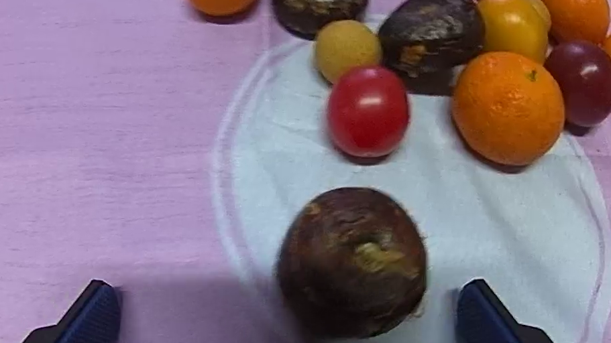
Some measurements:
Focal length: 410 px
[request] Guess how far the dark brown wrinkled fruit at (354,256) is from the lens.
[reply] 4.0 inches
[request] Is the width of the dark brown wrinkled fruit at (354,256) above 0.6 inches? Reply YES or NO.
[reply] YES
